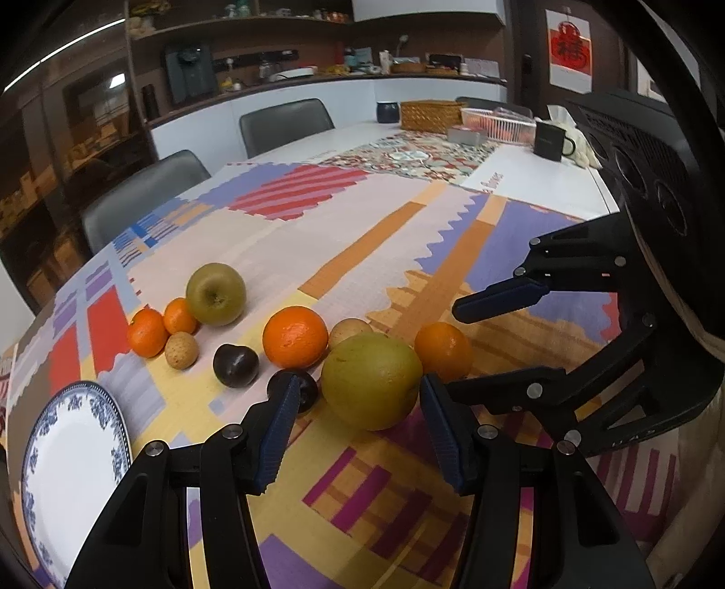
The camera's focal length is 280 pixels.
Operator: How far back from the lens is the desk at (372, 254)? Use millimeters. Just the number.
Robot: 251
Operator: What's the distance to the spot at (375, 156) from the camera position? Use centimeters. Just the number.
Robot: 50.5
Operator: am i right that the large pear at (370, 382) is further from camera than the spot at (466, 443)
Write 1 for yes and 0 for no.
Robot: 1
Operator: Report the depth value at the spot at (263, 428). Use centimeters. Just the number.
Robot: 7.9
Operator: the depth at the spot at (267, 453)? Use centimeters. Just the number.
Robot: 7.2
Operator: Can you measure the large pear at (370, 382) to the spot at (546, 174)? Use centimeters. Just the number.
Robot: 57.8
